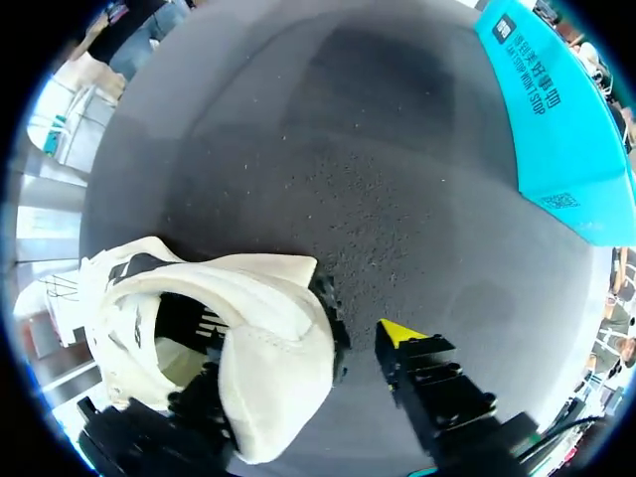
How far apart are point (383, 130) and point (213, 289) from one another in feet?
0.54

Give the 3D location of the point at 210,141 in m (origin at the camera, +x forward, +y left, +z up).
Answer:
(0.153, 0.113, 0.095)

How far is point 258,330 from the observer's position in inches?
2.52

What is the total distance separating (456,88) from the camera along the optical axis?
0.15m

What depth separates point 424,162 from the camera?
0.15m

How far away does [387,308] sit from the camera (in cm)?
15.1

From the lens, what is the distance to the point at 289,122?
0.15 meters

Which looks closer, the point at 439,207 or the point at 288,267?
the point at 288,267

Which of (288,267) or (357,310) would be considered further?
(357,310)

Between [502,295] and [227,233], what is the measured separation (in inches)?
10.15

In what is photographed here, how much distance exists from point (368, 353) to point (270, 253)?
0.11 m

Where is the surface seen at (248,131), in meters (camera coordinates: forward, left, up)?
(0.153, 0.072, 0.098)

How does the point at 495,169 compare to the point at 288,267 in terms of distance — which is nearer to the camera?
the point at 288,267

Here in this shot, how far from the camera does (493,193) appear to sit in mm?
151

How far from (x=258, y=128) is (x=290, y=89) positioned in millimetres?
50

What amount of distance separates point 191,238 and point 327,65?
0.21 meters

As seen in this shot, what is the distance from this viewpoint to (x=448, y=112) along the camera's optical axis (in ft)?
0.50

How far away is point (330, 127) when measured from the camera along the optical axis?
0.499ft

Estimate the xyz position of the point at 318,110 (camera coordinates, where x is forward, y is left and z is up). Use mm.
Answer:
(152, 12, 114)

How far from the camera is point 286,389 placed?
5.5 centimetres

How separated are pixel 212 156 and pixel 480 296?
0.27m
